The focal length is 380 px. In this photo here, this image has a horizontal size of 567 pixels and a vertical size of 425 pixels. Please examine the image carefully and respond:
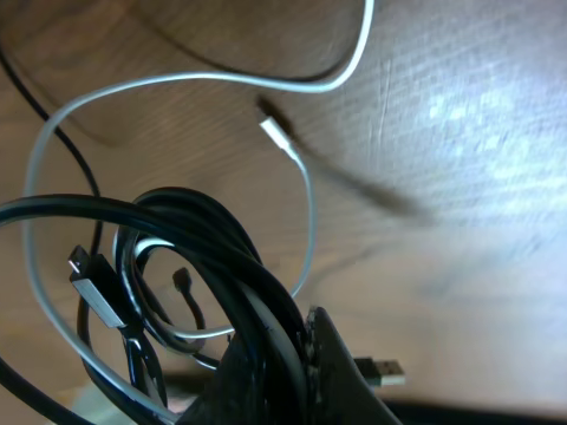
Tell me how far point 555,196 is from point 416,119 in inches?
2.73

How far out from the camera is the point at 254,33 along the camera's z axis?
0.542ft

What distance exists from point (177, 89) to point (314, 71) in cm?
7.8

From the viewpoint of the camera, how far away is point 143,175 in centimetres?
26.4

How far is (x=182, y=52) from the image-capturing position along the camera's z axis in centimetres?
18.5

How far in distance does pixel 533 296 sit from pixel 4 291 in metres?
0.761

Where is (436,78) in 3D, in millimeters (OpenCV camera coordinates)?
(60, -53, 151)

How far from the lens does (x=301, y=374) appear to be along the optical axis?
0.081 metres

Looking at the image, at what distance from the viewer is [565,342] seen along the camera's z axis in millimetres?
228

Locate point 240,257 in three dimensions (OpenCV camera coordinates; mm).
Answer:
(-10, 10, 84)

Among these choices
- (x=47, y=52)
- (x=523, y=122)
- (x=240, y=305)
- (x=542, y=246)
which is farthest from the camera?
(x=47, y=52)

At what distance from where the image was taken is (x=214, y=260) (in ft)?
0.273

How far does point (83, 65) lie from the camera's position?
0.703ft

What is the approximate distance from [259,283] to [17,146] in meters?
0.307

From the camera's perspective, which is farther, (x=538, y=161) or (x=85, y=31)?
(x=85, y=31)

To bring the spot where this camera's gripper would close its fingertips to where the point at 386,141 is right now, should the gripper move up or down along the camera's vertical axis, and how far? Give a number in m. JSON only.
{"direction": "up", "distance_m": 0.068}

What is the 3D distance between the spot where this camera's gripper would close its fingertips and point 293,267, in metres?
0.181

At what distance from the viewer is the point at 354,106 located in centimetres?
17.2

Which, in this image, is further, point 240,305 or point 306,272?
point 306,272

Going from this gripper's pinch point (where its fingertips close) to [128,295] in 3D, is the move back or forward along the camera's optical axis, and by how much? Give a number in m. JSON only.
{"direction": "forward", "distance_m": 0.021}

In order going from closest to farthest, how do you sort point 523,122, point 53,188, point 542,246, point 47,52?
point 523,122 < point 542,246 < point 47,52 < point 53,188

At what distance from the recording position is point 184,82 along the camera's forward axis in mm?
196

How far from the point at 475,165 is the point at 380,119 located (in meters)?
0.046

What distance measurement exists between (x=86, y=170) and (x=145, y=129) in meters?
0.087

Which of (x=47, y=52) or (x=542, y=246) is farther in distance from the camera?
(x=47, y=52)

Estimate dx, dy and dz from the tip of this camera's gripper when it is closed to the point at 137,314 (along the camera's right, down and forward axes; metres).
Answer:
(-0.044, -0.002, 0.026)

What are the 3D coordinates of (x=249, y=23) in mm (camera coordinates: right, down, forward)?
(-14, -81, 163)
